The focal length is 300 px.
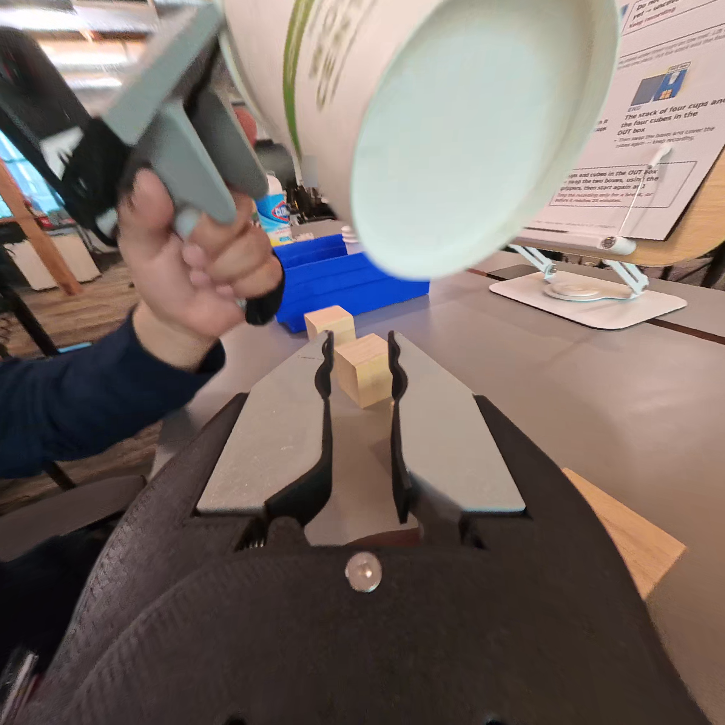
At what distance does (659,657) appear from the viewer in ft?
0.145

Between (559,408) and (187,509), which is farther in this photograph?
(559,408)

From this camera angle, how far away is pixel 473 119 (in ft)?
0.234

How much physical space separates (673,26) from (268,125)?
0.445 m

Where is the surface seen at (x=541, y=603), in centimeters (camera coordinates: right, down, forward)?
(2.7, 3.7, 4.6)

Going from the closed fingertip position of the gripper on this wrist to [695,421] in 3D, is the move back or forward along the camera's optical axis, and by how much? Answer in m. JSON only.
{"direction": "forward", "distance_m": 0.094}

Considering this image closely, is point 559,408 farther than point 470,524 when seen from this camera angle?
Yes

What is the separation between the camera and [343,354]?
0.306m

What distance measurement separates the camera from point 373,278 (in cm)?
49.7

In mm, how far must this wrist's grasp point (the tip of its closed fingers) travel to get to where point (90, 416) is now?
276

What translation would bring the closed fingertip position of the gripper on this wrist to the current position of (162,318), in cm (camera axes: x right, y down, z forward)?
(-14.8, -1.8, 7.3)

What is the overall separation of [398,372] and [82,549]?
0.437 metres

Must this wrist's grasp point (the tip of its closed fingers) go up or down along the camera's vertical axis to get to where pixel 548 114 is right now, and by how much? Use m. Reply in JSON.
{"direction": "up", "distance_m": 0.048}

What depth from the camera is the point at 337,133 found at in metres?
0.067

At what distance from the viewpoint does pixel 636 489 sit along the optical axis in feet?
0.669

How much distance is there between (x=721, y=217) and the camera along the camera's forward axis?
0.261m

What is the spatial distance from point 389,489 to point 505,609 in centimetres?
19.0

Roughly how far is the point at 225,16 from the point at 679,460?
0.352 meters

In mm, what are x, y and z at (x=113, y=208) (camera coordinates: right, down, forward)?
(-135, -84, 166)

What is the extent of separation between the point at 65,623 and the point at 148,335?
0.886 feet

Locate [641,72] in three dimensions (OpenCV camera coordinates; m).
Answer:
(0.285, -0.295, 0.310)

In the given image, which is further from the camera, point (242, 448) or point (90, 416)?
point (90, 416)

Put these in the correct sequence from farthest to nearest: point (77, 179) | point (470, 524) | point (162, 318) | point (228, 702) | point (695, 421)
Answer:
point (695, 421)
point (162, 318)
point (77, 179)
point (470, 524)
point (228, 702)

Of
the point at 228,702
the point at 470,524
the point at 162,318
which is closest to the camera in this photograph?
the point at 228,702

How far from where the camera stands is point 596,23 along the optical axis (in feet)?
0.221

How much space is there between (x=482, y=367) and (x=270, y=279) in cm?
25.0

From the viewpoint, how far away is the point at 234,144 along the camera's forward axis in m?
0.155
